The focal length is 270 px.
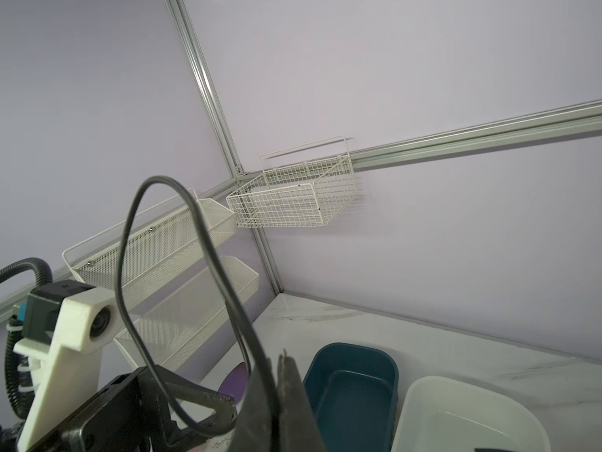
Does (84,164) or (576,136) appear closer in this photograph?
(576,136)

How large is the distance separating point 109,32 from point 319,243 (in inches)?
27.41

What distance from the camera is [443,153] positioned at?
0.48 meters

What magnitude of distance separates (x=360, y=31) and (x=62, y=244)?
67.9 centimetres

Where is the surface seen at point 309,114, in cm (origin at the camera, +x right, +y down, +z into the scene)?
(1.7, -23.6, 60.1)

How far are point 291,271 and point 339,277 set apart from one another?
0.19 m

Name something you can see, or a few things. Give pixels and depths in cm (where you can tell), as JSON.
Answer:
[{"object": "blue bin", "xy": [352, 350], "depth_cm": 57.3}, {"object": "black cable", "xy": [127, 220]}]

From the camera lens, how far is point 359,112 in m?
0.54

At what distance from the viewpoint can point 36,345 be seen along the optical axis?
0.469ft

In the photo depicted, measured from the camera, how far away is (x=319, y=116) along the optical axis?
1.935ft

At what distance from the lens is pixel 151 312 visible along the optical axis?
1.979 ft

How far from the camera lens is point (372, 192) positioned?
2.009 feet

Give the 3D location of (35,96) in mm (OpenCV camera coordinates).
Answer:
(-500, -228, 444)

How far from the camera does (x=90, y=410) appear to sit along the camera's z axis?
0.16m

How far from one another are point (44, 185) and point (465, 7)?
75.5 cm

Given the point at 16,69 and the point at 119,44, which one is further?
the point at 119,44

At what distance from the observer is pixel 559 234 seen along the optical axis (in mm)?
469

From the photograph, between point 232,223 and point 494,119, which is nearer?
point 494,119
